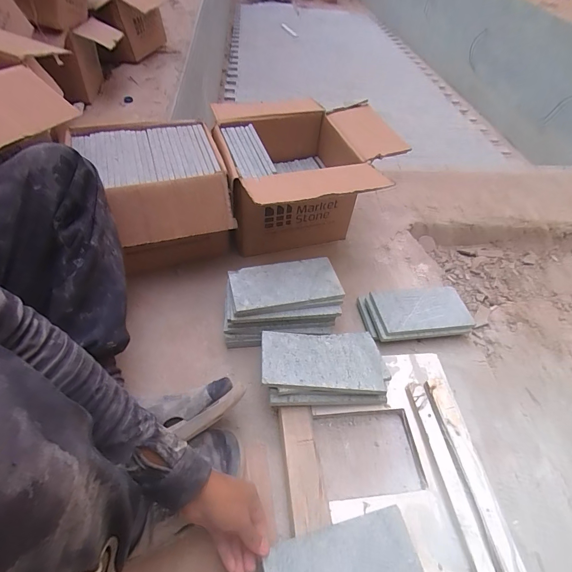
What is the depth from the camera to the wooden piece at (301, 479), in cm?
51.7
